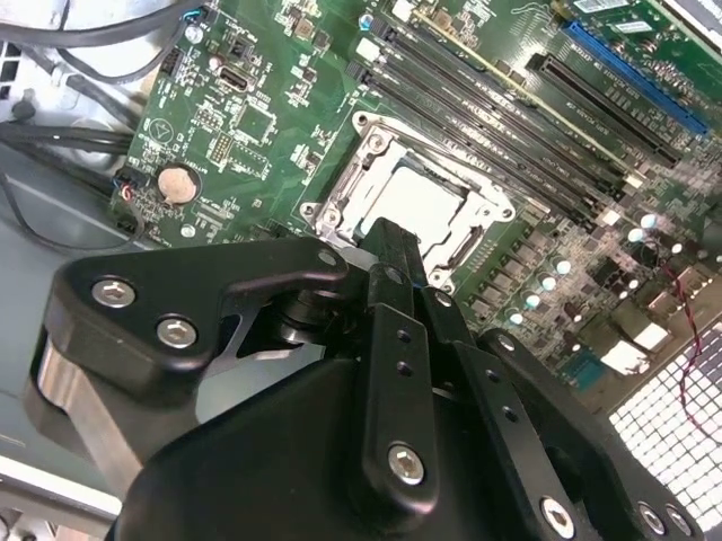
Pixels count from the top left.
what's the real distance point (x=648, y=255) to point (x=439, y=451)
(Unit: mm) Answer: around 227 mm
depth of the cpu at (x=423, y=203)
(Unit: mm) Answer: around 239 mm
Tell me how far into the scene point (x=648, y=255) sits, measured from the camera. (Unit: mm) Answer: around 245 mm
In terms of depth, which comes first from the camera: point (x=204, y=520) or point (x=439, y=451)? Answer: point (x=204, y=520)
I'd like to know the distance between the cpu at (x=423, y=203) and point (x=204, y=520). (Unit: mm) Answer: around 205 mm
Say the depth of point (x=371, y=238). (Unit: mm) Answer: around 158 mm
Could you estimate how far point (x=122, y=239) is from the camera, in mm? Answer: around 248 mm
